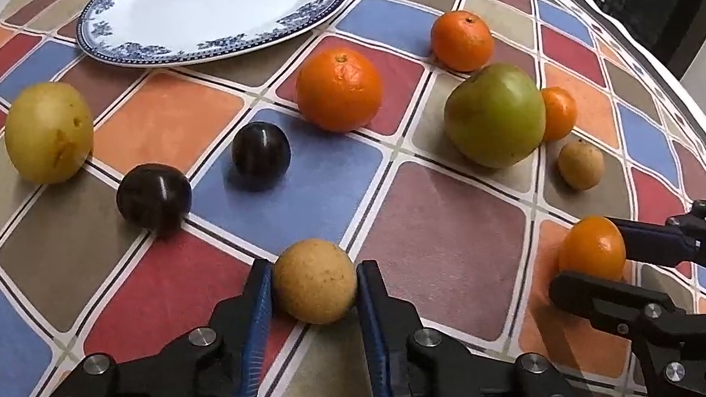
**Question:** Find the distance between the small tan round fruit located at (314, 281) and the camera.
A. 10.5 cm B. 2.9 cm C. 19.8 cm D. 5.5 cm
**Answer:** A

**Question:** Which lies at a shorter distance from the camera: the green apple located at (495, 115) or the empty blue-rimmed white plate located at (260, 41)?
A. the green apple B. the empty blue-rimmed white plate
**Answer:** A

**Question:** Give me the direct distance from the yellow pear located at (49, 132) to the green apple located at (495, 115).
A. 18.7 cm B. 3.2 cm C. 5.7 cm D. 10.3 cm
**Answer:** A

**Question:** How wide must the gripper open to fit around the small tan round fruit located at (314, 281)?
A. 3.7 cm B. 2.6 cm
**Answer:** B

